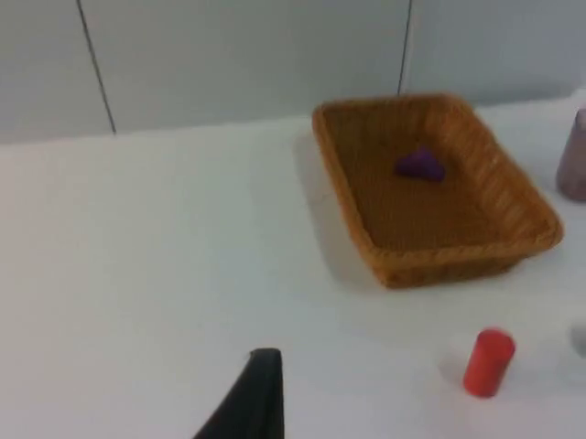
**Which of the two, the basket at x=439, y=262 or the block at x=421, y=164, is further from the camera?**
block

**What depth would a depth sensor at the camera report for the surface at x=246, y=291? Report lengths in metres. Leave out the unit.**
0.560

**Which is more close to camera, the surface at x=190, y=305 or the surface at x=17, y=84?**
surface at x=190, y=305

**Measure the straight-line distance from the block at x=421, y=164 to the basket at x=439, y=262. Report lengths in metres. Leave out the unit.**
0.204

